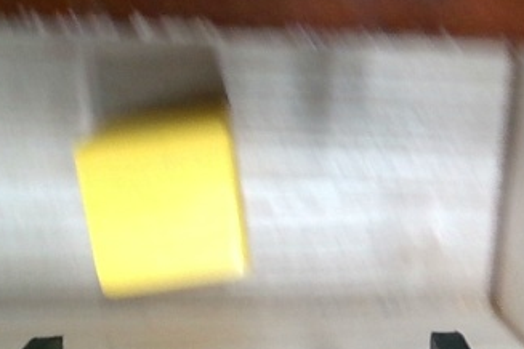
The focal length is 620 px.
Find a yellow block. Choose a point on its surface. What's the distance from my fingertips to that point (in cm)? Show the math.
Where the fingertips would meet: at (248, 344), depth ≈ 16.4 cm
Yellow block: at (159, 176), depth ≈ 21.1 cm
Forward = object depth − fingertip depth = 21.1 − 16.4 = 4.7 cm
Right of the fingertips ≈ -3.3 cm
Down from the fingertips ≈ -4.0 cm
Straight-line distance = √(forward² + right² + down²) = √(4.7² + (-3.3)² + (-4.0)²) = 7.0 cm
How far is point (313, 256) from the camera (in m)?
0.261
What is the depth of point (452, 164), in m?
0.259
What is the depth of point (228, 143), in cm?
21.3
